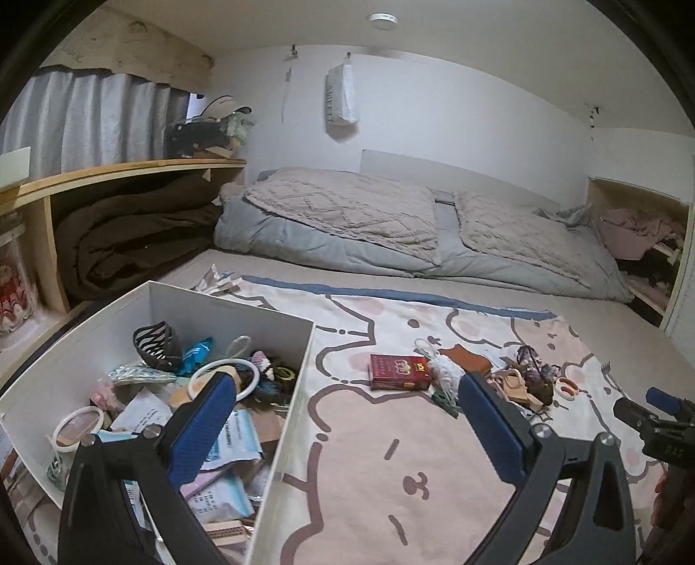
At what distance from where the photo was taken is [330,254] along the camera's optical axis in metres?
0.803

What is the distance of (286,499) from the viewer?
0.651 ft

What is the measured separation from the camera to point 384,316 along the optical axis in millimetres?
528

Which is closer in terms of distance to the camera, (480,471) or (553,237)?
(480,471)

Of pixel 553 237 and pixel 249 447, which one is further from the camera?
pixel 553 237

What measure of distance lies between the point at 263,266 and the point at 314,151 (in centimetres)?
67.0

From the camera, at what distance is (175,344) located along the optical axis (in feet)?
0.970

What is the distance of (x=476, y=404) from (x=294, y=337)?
10.17 inches

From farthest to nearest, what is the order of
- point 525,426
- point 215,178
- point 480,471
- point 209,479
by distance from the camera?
1. point 215,178
2. point 480,471
3. point 209,479
4. point 525,426

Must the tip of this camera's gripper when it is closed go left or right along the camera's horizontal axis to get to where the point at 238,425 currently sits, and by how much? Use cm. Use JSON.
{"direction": "left", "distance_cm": 9.5}

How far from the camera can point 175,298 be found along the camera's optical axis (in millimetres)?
317

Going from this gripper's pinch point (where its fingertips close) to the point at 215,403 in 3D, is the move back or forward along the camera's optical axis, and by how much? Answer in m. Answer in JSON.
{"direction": "back", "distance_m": 0.042}

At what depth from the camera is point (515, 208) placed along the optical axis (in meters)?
0.956

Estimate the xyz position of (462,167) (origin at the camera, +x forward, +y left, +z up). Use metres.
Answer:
(1.068, -0.558, 0.623)

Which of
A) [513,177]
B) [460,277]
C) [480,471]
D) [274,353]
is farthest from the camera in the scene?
[513,177]

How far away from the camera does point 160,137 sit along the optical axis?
2.539ft

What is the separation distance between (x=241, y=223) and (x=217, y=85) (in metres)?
0.916

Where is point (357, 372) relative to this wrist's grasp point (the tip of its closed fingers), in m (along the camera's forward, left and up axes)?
(0.262, -0.019, -0.076)

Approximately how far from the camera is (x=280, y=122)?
102.3 centimetres

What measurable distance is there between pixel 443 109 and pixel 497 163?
37.4cm

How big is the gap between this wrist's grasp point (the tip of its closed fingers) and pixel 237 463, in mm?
139

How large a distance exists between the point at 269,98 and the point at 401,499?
1.435 m

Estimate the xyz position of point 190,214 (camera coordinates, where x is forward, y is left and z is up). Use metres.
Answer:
(0.629, 0.430, 0.233)

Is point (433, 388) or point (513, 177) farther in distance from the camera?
point (513, 177)

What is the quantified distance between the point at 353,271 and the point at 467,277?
39.6 centimetres

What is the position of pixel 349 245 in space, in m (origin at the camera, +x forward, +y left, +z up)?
(0.817, -0.015, 0.165)

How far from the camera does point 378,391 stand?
14.05 inches
